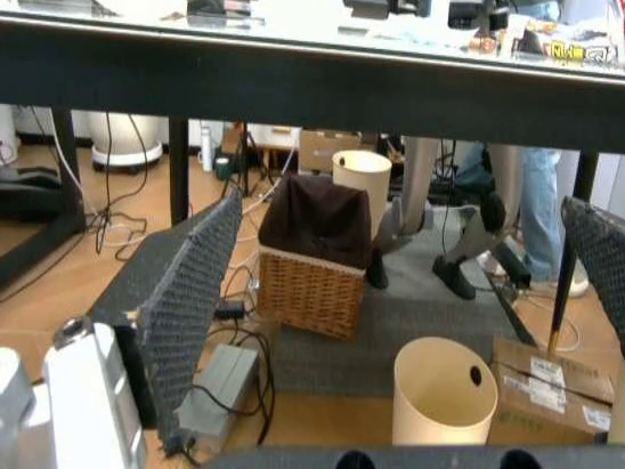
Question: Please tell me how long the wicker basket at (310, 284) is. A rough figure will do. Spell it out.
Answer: Twenty-nine centimetres.

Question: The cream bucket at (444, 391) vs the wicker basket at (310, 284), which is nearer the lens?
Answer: The cream bucket.

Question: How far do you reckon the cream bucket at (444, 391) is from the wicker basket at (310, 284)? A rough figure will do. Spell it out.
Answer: Forty-two centimetres.

